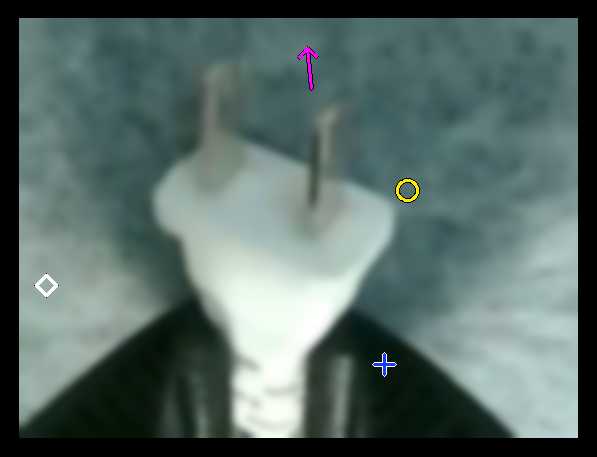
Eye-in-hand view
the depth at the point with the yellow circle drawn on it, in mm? 110
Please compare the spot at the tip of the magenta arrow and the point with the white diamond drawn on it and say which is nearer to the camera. spot at the tip of the magenta arrow
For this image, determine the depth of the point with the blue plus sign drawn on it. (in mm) 115
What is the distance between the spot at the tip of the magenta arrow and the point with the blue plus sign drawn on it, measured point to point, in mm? 40
